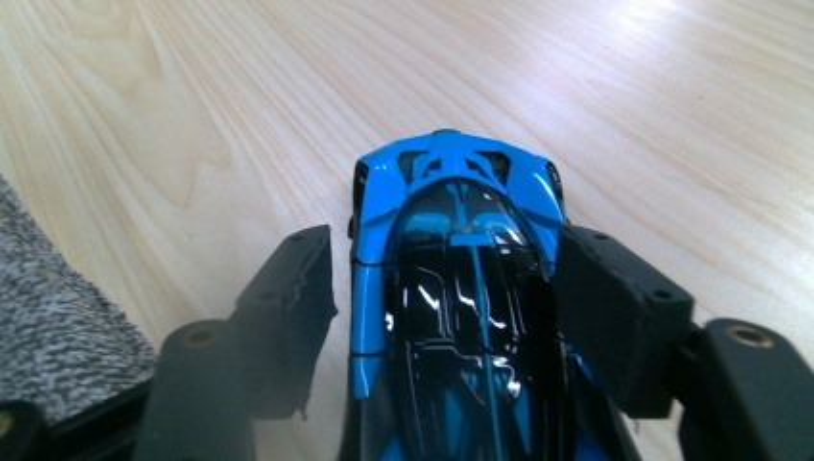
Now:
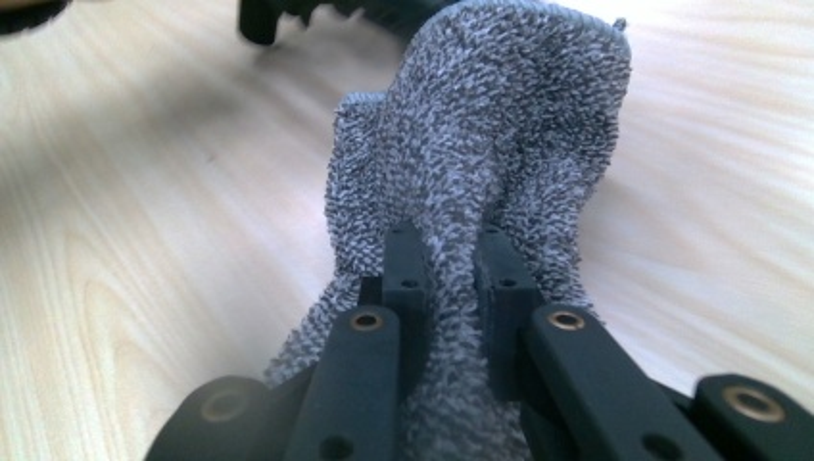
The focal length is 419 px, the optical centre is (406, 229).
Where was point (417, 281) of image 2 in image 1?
moved
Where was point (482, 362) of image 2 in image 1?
moved
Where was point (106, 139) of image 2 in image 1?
out of view
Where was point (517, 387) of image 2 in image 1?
on the gripper
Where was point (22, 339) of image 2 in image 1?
out of view
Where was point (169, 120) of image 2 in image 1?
out of view
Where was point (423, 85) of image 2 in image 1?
moved
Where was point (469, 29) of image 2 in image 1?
out of view
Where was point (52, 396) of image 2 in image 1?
out of view
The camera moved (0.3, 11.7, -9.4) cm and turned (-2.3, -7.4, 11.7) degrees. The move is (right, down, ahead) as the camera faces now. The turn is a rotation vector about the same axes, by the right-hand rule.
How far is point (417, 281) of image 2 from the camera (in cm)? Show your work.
Same point in image 1: it moved, so can't triangulate
Depth by eye ≈ 7.5 cm
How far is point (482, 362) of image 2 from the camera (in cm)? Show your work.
Same point in image 1: it moved, so can't triangulate
Depth by eye ≈ 7.7 cm
